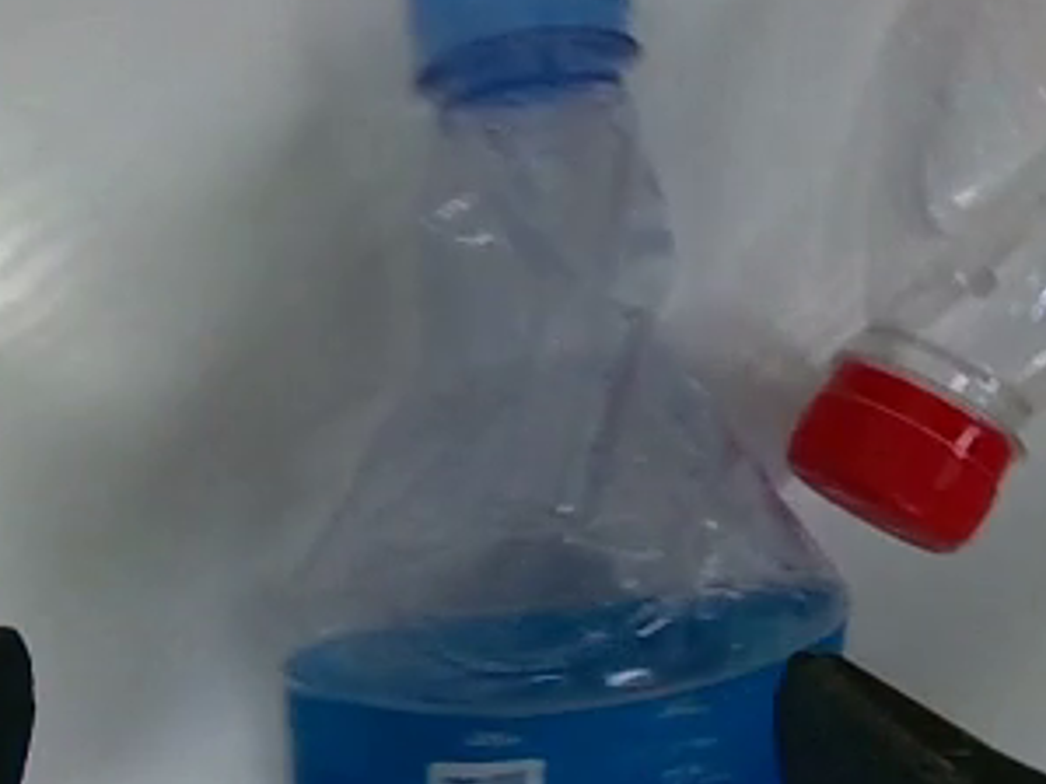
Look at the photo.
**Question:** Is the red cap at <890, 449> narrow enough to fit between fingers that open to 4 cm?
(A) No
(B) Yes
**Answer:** (B)

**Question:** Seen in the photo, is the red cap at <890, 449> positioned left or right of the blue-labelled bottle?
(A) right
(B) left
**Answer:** (A)

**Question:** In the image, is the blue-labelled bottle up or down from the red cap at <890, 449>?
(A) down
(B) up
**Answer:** (A)

